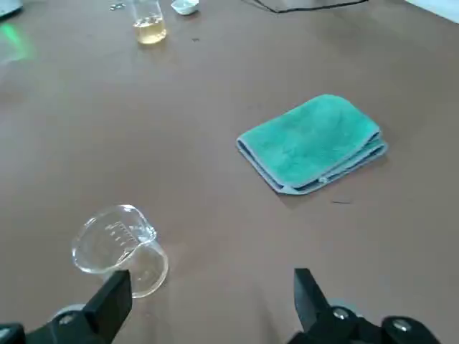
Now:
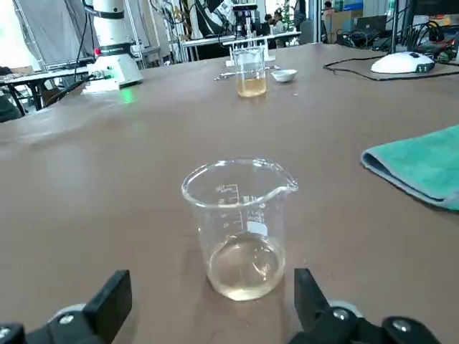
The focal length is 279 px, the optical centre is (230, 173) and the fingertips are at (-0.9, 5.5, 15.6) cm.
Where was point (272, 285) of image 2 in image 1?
[161, 281]
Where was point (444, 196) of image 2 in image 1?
[284, 182]
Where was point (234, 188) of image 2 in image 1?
[120, 223]
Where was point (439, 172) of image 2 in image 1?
[285, 159]
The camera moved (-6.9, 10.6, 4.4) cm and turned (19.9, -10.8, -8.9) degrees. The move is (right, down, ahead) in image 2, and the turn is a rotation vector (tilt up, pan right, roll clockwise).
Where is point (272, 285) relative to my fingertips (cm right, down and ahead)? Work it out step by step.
In image 1: (161, 281)
Lens distortion: small
Without the rotation = (161, 281) rotated by (-19.9, 10.8, 8.9) degrees = (179, 397)
Disparity in y = 397 − 285 = 112 px
Pixels from centre = 397 − 173 = 224 px
Depth = (focal length × move down − pixels from centre × move ahead) / disparity = (279 × 10.6 − 224 × 4.4) / 112 = (2957.4 − 985.6) / 112 = 1971.8 / 112 = 17.6 cm
Right of the camera = (x − centre x) × depth / focal length = (272 − 230) × 17.6 / 279 = 2.6 cm
Down from the camera = (y − centre y) × depth / focal length = (285 − 173) × 17.6 / 279 = 7.1 cm
From the fingertips = (right, down, depth) − fingertips = (2.6, 7.1, 17.6) − (-0.9, 5.5, 15.6) = (3.5, 1.6, 2.0) cm
If I closed now, would that point be between the fingertips? no
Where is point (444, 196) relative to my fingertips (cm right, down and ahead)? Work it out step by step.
In image 1: (284, 182)
Lens distortion: small
Without the rotation = (284, 182) rotated by (-19.9, 10.8, 8.9) degrees = (338, 302)
Disparity in x = 338 − 444 = -106 px
Pixels from centre = 338 − 230 = 108 px
Depth = (focal length × move right − pixels from centre × move ahead) / disparity = (279 × (-6.9) − 108 × 4.4) / (-106) = (-1925.1 − 475.2) / (-106) = -2400.3 / (-106) = 22.6 cm
Right of the camera ≈ 17.5 cm
Down from the camera ≈ 1.9 cm
From the fingertips = (right, down, depth) − fingertips = (17.5, 1.9, 22.6) − (-0.9, 5.5, 15.6) = (18.4, -3.6, 7.0) cm
If I closed now, would that point be between the fingertips? no
